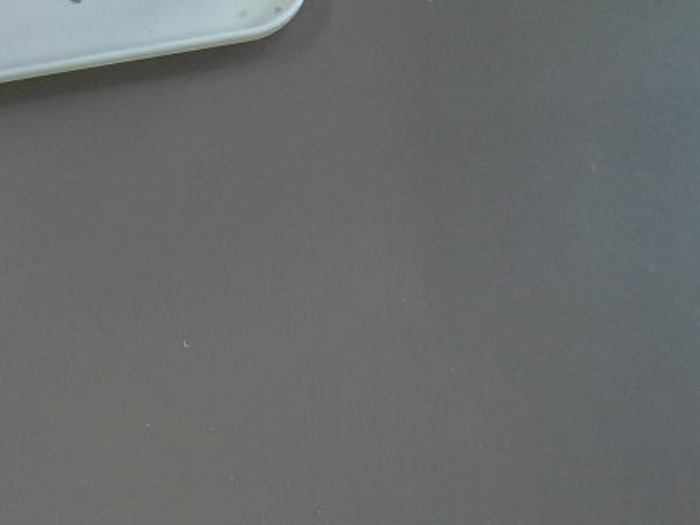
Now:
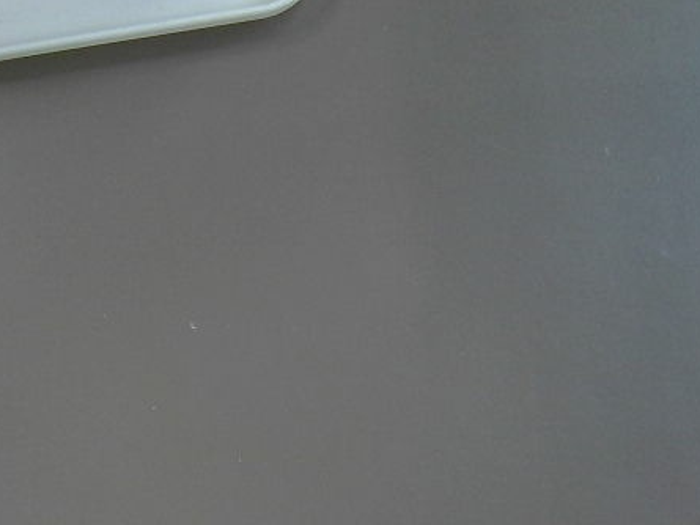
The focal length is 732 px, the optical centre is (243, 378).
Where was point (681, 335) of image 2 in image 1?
[668, 349]
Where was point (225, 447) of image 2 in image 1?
[217, 463]
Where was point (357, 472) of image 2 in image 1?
[348, 487]
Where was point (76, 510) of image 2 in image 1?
out of view
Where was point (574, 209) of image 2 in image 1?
[561, 226]
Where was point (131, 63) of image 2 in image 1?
[121, 85]
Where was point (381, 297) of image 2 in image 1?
[370, 314]
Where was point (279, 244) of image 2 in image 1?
[269, 262]
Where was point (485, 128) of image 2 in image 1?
[471, 146]
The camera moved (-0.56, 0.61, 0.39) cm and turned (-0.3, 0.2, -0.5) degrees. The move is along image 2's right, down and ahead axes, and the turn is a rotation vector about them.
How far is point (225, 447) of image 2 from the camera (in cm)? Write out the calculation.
Match in image 1: (217, 463)
Lens distortion: small
Corrected for the turn = (217, 463) rotated by (0.3, -0.2, 0.5) degrees = (214, 459)
Shift in y = 459 − 447 = 12 px
Pixels from centre = 459 − 378 = 81 px
Depth = (focal length × move down − pixels from centre × move ahead) / shift = (732 × 0.61 − 81 × 0.39) / 12 = (446.52 − 31.59) / 12 = 414.93 / 12 = 34.6 cm
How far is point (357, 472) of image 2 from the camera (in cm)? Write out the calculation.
Match in image 1: (348, 487)
Lens distortion: small
Corrected for the turn = (348, 487) rotated by (0.3, -0.2, 0.5) degrees = (344, 484)
Shift in x = 344 − 357 = -13 px
Pixels from centre = 344 − 243 = 101 px
Depth = (focal length × move right − pixels from centre × move ahead) / shift = (732 × (-0.56) − 101 × 0.39) / (-13) = (-409.92 − 39.39) / (-13) = -449.31 / (-13) = 34.6 cm
